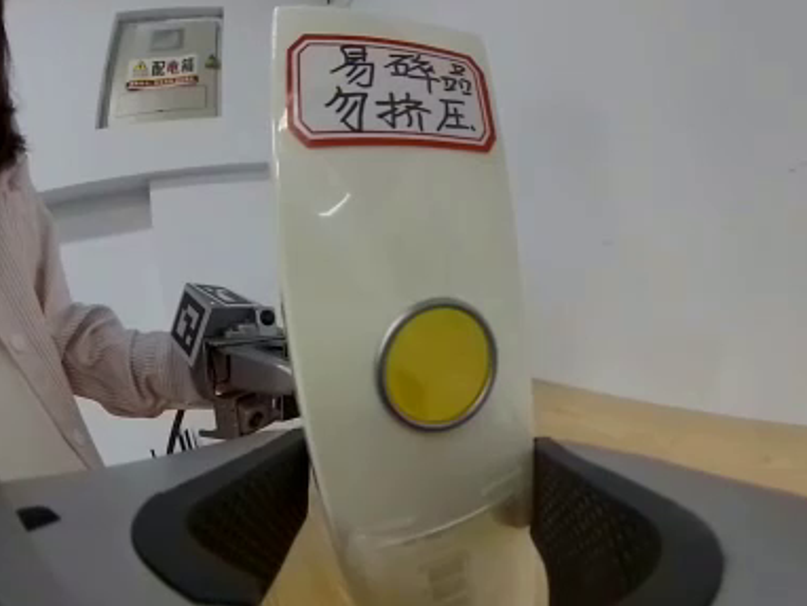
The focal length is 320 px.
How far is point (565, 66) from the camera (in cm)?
44.8
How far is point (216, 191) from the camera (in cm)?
104.4
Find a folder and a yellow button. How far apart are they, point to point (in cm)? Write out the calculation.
Folder: at (377, 237), depth ≈ 9.2 cm
Yellow button: at (436, 368), depth ≈ 8.7 cm
Gap in the image plane ≈ 4.1 cm
Depth gap = 9.2 − 8.7 = 0.5 cm
Straight-line distance = √(gap in the image plane² + depth gap²) = √(4.1² + 0.5²) = 4.1 cm
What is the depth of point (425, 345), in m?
0.089
